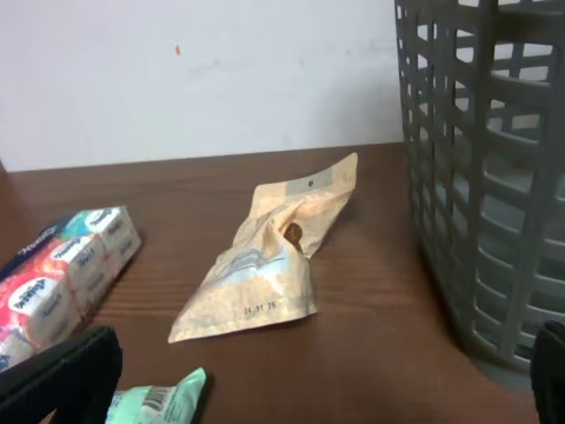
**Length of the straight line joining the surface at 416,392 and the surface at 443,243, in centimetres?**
about 10.5 centimetres

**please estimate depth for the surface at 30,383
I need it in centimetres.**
about 6.6 centimetres

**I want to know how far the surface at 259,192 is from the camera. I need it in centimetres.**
about 49.1 centimetres

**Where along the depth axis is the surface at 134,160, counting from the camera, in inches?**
about 26.5 inches

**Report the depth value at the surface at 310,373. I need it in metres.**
about 0.279 metres

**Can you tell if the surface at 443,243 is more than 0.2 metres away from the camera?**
yes

